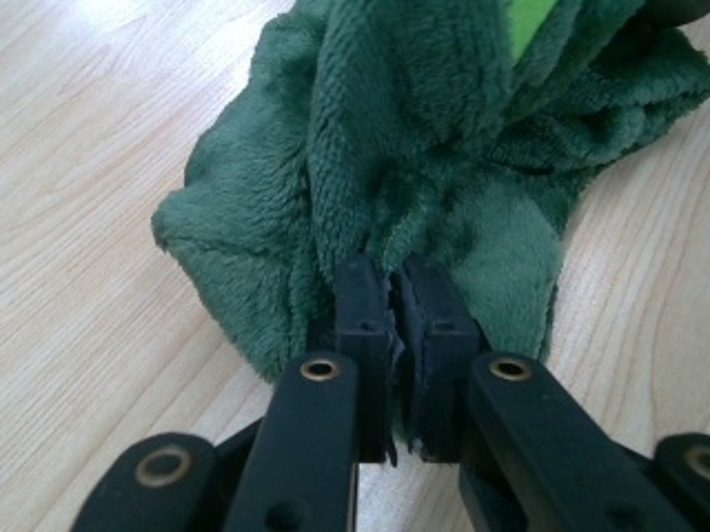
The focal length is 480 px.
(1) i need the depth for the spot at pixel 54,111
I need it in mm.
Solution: Roughly 223 millimeters.
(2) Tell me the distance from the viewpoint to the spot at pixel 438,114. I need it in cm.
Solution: Roughly 10.0 centimeters.
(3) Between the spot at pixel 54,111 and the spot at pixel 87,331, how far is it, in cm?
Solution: Roughly 12.3 centimeters.
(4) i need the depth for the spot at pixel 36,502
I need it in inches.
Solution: Roughly 5.6 inches.
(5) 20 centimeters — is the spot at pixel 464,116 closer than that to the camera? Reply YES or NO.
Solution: YES.
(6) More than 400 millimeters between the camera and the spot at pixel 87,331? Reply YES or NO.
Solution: NO.
